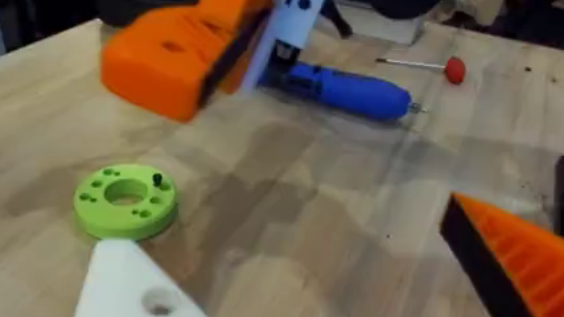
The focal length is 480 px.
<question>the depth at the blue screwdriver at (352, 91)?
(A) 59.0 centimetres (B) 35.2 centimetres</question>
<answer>A</answer>
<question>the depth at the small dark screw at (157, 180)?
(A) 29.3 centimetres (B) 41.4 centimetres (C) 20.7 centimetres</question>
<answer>B</answer>
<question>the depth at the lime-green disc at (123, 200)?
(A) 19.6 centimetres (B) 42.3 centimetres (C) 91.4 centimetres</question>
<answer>B</answer>
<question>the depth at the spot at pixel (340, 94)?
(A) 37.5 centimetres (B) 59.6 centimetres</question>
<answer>B</answer>
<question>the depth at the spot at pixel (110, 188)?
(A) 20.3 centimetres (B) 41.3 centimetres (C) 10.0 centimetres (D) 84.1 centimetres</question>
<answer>B</answer>
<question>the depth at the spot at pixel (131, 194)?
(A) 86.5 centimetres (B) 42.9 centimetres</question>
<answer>B</answer>
